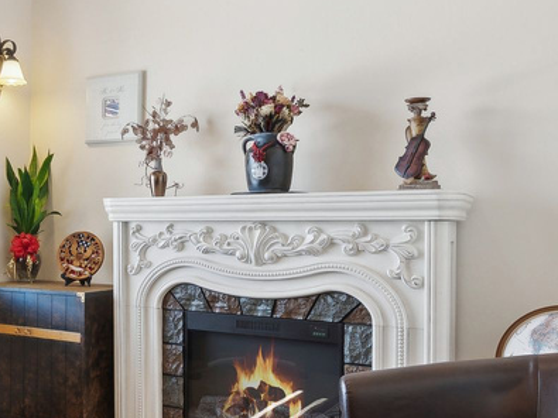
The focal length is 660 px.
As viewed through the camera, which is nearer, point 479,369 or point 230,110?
point 479,369

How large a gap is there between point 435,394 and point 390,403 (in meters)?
0.11

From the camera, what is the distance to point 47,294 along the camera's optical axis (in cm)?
306

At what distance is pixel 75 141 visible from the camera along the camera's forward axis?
3625mm

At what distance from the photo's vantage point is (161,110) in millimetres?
3416

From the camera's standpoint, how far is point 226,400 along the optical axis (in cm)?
300

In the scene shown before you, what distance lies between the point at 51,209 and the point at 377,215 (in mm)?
1940

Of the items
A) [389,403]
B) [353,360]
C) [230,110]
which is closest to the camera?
[389,403]

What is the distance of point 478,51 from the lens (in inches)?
117

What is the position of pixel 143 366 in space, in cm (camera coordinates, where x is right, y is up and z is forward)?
(-64, -74, 303)

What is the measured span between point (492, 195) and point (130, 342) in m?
1.65

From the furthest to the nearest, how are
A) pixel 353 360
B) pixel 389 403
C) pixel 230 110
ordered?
pixel 230 110 > pixel 353 360 > pixel 389 403

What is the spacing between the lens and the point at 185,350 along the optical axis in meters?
3.01

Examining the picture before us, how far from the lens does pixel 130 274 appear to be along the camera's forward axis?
3.06m

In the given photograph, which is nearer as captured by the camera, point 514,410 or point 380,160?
point 514,410

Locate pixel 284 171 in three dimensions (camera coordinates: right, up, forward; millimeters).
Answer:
(-2, 161, 2944)

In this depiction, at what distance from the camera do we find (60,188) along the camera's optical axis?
366 centimetres

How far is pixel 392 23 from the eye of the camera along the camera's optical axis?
3.09 metres

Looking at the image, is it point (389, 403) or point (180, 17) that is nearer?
point (389, 403)

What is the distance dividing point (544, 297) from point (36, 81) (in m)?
2.80

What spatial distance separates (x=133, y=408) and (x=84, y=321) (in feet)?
1.54

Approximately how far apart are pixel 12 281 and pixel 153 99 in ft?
4.25

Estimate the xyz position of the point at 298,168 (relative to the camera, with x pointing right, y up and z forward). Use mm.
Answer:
(61, 187, 3196)
